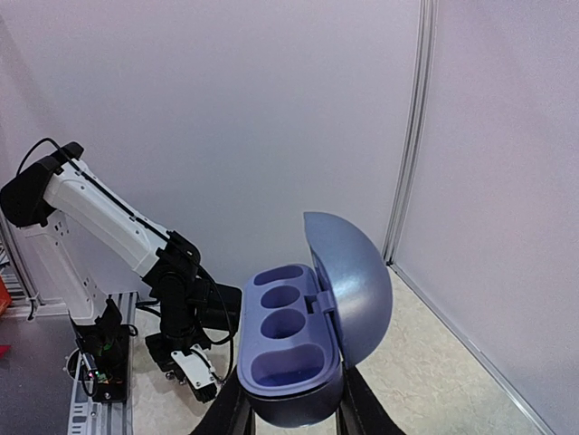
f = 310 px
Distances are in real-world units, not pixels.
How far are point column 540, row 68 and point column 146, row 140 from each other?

approximately 77.2 cm

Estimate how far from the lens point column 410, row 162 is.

approximately 77.9 cm

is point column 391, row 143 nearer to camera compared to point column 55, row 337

no

